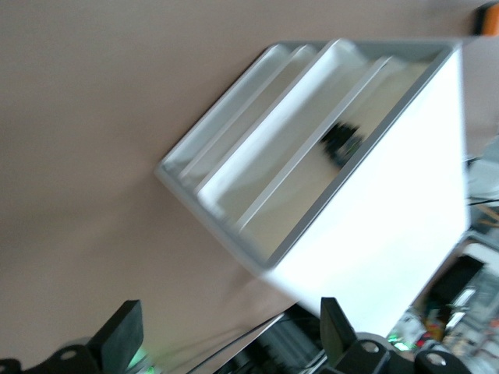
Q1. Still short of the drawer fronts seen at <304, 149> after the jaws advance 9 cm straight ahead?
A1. yes

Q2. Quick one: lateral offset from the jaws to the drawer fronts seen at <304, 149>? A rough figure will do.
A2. right by 6 cm

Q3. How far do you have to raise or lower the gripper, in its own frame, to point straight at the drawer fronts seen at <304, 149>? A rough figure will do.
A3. up by 9 cm

